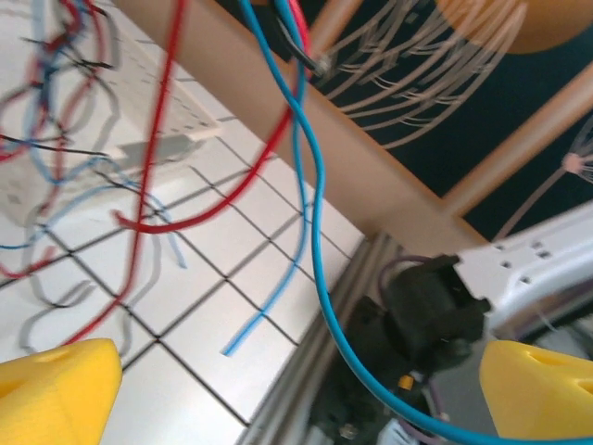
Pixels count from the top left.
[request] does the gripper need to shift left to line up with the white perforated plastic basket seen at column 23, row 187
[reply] yes
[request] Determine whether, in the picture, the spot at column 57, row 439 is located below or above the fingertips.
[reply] below
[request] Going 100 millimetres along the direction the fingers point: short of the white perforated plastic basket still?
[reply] yes
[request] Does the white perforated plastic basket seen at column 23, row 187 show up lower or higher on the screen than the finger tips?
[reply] higher
